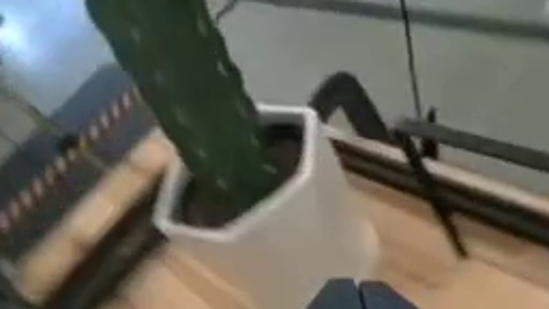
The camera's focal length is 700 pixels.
Checking: how far is the point at column 352, row 39 from my camera right now? No need to be exact.
2.3 m.
How far away does the point at column 292, row 89 sit from the point where this was shot? No need to be exact.
2.3 m.
camera to the point at column 440, row 241 distance pls
No need to be exact.
0.6 m.
What depth would a depth sensor at the camera report for the point at column 226, row 295? No need to be exact.
0.6 m.
